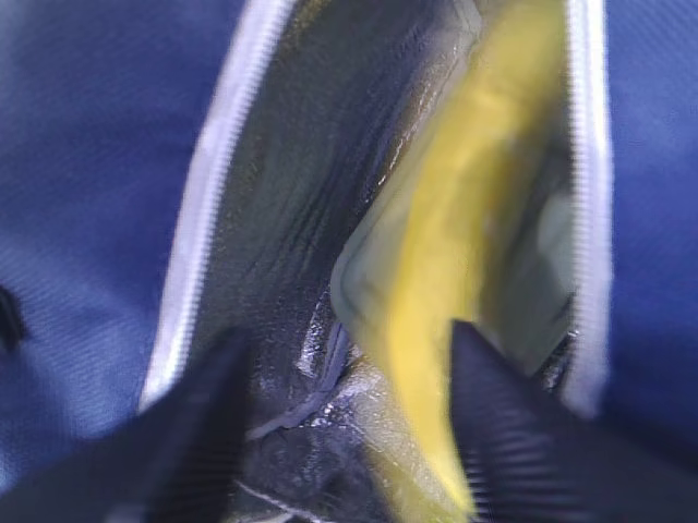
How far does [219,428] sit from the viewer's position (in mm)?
79

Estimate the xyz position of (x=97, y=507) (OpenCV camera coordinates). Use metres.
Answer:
(-0.027, 0.028, 0.057)

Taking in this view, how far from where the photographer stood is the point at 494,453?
73 mm

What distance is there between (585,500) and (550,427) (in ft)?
0.04

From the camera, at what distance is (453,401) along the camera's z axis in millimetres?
89

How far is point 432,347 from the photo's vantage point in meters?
0.10

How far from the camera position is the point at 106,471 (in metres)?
0.07

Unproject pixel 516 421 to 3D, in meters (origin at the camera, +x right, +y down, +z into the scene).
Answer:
(0.022, 0.024, 0.072)

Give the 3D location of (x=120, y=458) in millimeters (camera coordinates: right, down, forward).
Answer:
(-29, 27, 68)

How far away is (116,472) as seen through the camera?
6.6cm

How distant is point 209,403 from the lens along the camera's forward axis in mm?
81

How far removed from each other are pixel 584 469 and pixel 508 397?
1.3 cm

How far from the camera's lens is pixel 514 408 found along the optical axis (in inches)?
2.89

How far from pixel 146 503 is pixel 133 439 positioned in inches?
0.63

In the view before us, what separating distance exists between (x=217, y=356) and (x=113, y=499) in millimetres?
35

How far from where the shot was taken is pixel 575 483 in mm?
61
